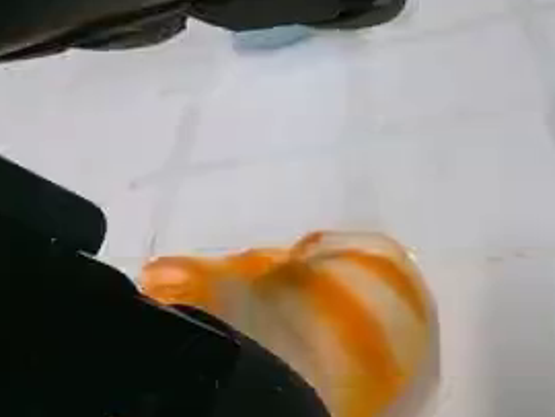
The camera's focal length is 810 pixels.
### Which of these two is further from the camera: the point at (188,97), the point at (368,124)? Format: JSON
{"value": "point at (188,97)"}

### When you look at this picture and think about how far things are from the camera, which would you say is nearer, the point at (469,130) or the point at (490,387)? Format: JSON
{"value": "point at (490,387)"}

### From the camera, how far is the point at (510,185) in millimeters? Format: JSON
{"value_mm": 310}

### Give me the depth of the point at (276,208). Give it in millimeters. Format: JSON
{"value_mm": 340}

